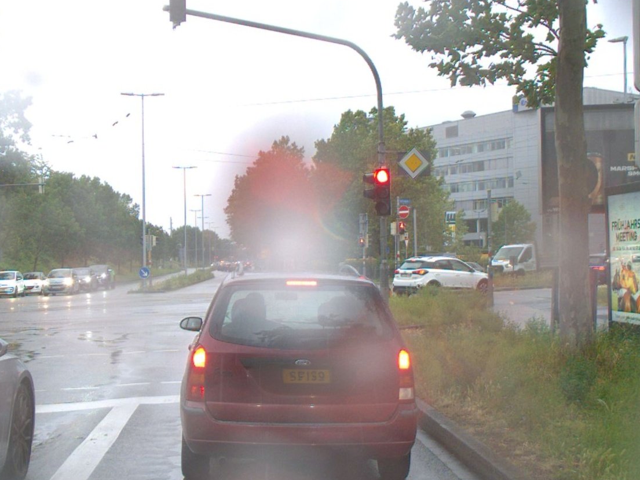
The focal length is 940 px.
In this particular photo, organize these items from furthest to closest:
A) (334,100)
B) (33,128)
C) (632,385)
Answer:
(33,128)
(334,100)
(632,385)

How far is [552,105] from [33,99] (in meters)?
63.0

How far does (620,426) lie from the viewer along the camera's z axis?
7.19m

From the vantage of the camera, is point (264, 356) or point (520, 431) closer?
point (264, 356)

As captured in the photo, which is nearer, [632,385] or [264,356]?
[264,356]

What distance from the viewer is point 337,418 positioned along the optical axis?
19.8 ft

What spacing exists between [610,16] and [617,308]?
2074mm

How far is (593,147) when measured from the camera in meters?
7.18

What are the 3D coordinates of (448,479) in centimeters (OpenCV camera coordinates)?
(83, 148, 608)

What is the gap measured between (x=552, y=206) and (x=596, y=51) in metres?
1.15

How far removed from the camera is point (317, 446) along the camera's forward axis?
600cm

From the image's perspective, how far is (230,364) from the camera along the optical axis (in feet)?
19.9

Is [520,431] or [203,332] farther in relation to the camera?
[520,431]

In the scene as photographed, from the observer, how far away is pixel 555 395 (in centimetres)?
893

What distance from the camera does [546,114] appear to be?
7.22m

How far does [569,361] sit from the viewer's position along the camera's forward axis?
10504mm

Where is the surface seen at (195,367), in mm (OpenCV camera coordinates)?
(-816, 797, 6074)

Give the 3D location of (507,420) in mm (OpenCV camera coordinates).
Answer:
(1657, 1532, 8379)

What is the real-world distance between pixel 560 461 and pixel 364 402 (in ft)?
5.23

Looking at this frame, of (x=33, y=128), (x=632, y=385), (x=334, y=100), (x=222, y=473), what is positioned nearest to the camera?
(x=222, y=473)

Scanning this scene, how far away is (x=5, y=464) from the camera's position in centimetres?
583

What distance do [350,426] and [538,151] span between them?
102 inches

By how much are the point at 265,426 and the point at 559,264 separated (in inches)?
106
